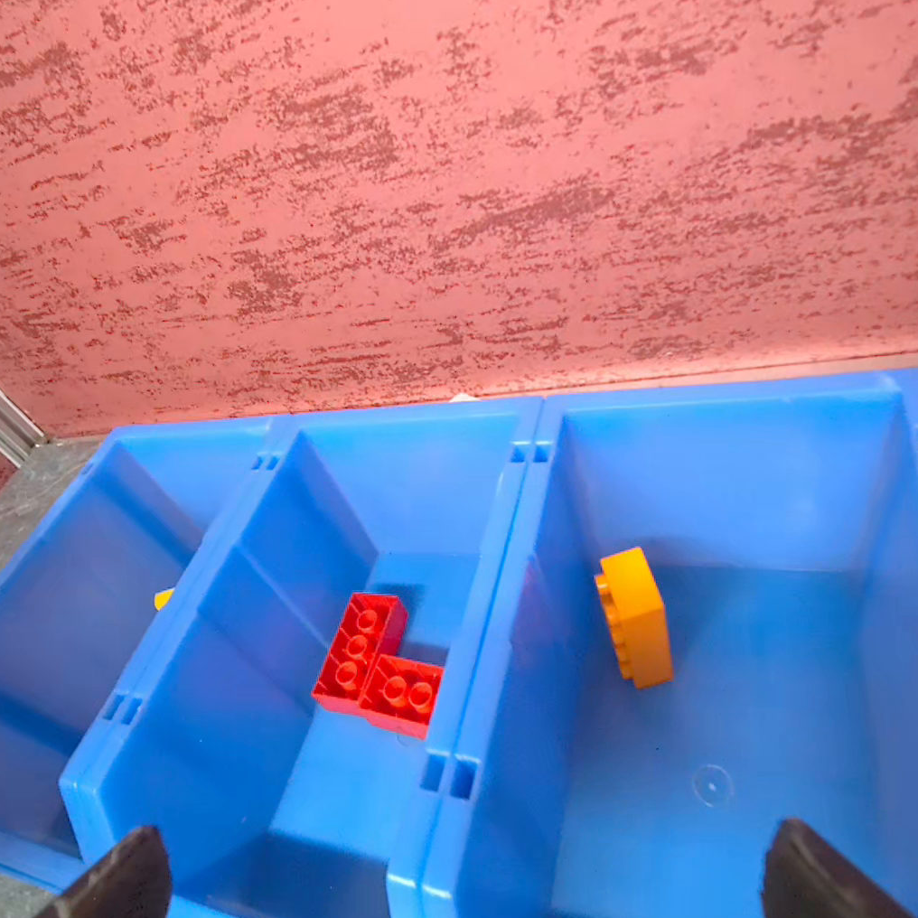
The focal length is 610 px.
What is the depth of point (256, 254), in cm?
47.1
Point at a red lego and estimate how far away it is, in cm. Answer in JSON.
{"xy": [374, 624], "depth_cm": 35.0}
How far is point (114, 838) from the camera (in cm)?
24.1
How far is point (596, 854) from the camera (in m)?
0.27
